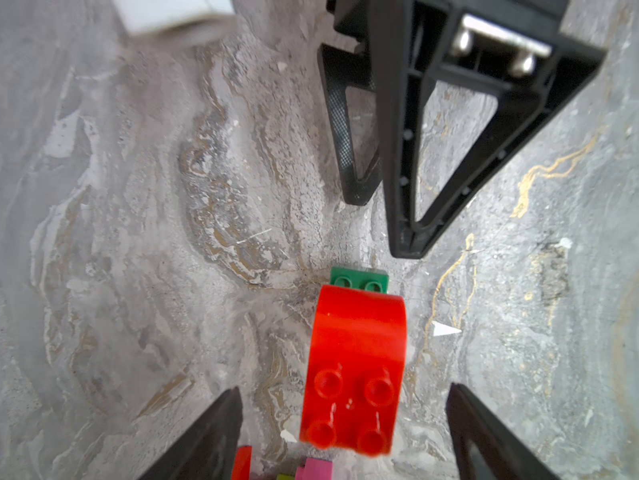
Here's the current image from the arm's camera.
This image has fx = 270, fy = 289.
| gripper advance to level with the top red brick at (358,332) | 0.6 cm. |
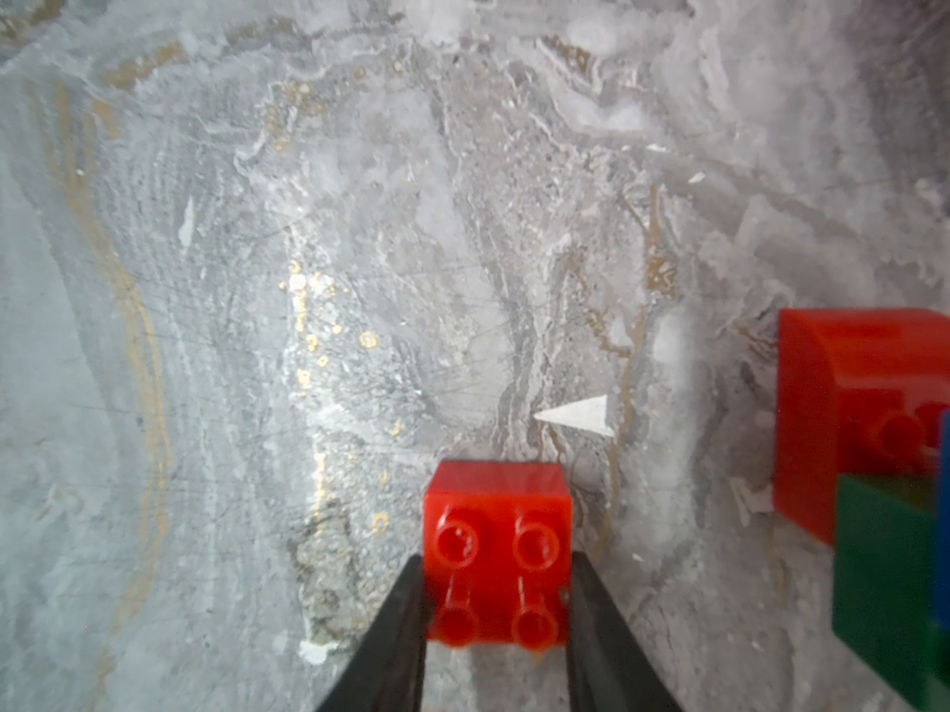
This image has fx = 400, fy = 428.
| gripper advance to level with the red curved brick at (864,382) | 0.7 cm. |
